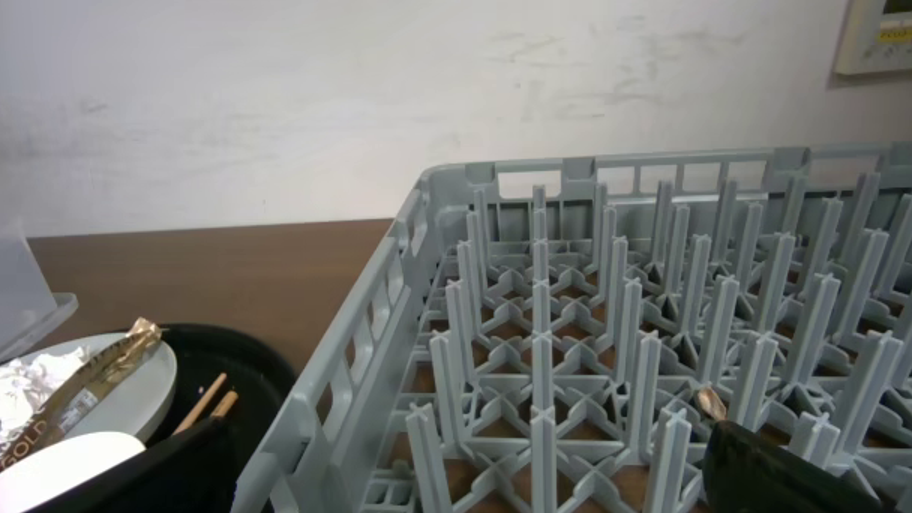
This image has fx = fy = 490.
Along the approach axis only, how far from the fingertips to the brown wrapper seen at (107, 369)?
About 23.4 cm.
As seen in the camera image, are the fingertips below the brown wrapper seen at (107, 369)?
Yes.
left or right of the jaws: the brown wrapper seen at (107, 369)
Left.
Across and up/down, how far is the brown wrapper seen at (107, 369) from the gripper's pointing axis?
28.2 cm left and 15.8 cm down.
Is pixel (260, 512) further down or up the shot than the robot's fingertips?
Down.
